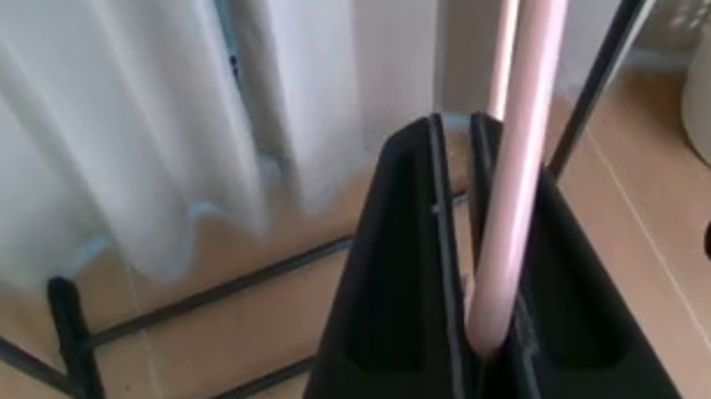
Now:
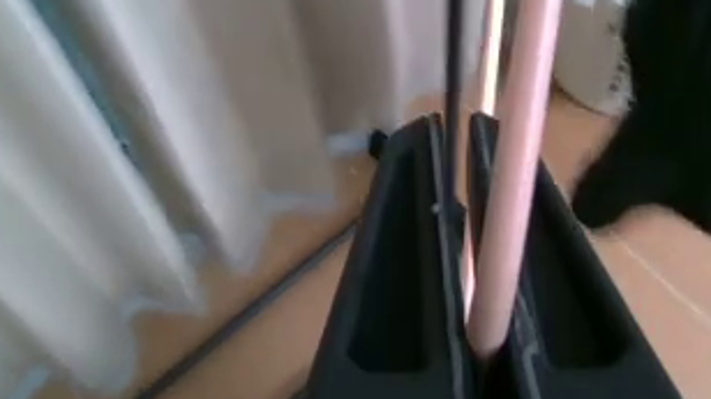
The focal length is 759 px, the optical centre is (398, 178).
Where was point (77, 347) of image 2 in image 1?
[138, 229]
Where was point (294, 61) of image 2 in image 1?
[429, 37]
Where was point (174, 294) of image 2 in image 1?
[242, 211]
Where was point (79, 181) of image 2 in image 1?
[188, 93]
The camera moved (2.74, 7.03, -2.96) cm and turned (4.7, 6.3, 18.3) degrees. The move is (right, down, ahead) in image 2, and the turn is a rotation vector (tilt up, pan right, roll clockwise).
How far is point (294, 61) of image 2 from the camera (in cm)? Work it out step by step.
Match in image 1: (429, 37)
Lens distortion: small
With the camera's turn undone = (429, 37) rotated by (-4.7, -6.3, -18.3) degrees = (311, 110)
Disparity in y = 110 - 61 = 49 px
Pixels from centre = 110 - 178 = -68 px
Depth = (focal length · move down - pixels from centre · move ahead) / disparity = (759 · 7.03 - (-68) · (-2.96)) / 49 = (5335.77 - 201.28) / 49 = 5134.49 / 49 = 104.8 cm
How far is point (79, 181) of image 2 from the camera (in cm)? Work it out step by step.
Match in image 1: (188, 93)
Lens distortion: small
With the camera's turn undone = (188, 93) rotated by (-4.7, -6.3, -18.3) degrees = (90, 239)
Disparity in y = 239 - 181 = 58 px
Pixels from centre = 239 - 178 = 61 px
Depth = (focal length · move down - pixels from centre · move ahead) / disparity = (759 · 7.03 - 61 · (-2.96)) / 58 = (5335.77 - (-180.56)) / 58 = 5516.33 / 58 = 95.1 cm
